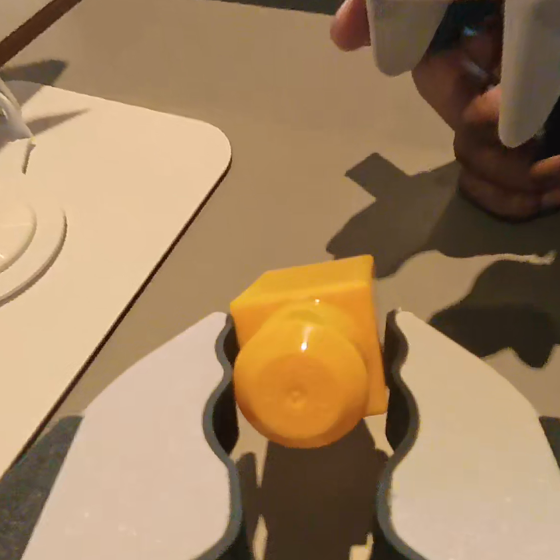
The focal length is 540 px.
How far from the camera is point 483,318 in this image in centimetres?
20.7

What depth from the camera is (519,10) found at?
131 millimetres

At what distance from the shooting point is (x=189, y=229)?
25.5 centimetres

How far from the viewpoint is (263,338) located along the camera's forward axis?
101 mm

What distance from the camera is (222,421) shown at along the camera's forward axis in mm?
98

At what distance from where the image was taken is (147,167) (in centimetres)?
28.1

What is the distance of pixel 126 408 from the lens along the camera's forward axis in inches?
3.68

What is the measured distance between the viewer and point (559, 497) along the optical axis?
70 millimetres
